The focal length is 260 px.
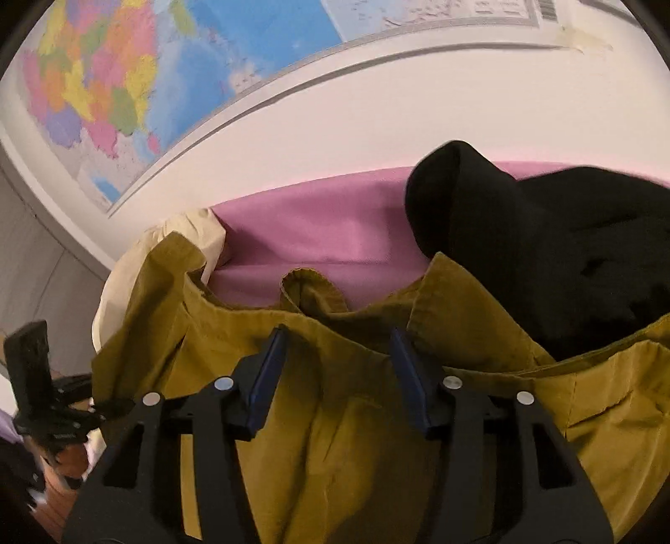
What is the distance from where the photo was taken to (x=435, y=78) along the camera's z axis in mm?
123

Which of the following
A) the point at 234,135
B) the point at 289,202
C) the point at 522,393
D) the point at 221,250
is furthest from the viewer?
the point at 221,250

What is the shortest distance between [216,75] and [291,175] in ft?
0.416

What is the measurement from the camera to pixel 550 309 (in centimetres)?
9.2

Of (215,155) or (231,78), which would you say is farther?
(215,155)

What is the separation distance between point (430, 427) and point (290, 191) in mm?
243

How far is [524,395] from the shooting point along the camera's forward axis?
0.060 meters

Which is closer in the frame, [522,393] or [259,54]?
[522,393]

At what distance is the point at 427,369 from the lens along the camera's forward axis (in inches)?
3.22

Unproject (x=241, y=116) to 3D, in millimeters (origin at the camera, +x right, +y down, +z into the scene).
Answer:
(-84, -140, 194)

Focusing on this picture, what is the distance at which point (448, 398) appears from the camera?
2.64 inches

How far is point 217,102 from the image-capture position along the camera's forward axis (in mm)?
184

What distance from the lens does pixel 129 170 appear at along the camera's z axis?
1.029ft

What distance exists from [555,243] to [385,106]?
14.1 cm

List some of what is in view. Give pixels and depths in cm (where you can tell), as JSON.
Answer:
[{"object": "pink bed sheet", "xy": [318, 226], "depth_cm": 25.8}, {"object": "black garment", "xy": [545, 251], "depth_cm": 10.2}, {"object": "map", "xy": [109, 84]}]

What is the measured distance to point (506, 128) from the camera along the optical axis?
0.130 m

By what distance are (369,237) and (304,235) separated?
69mm

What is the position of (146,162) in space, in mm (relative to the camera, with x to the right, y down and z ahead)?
(-277, -162, 284)
